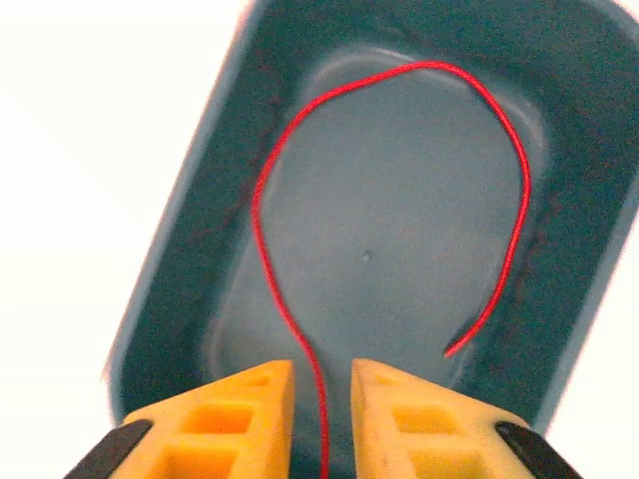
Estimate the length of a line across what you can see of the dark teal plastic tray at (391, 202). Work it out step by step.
Actual span ≈ 16.4 cm
Edge pixels: (192, 144), (598, 302)
Span in pixels = √((598 - 192)² + (302 - 144)²) = 436 px
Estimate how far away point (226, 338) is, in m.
0.22
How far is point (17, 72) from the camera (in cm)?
23.6
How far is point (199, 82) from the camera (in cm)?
22.5
